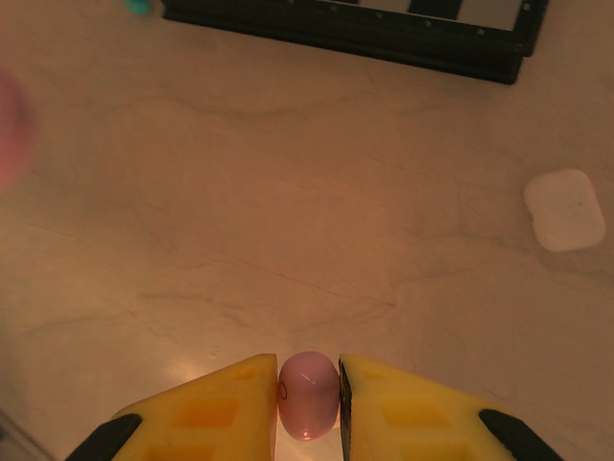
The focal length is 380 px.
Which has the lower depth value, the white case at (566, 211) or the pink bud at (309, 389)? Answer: pink bud
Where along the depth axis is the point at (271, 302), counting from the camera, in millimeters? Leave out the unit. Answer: 327
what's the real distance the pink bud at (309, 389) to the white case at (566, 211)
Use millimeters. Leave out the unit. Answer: 270
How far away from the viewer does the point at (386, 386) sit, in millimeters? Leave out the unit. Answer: 71
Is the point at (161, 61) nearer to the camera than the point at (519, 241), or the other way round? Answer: point at (519, 241)
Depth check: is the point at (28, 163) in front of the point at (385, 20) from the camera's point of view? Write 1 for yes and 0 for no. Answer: 0
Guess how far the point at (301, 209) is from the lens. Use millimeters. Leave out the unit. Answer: 335
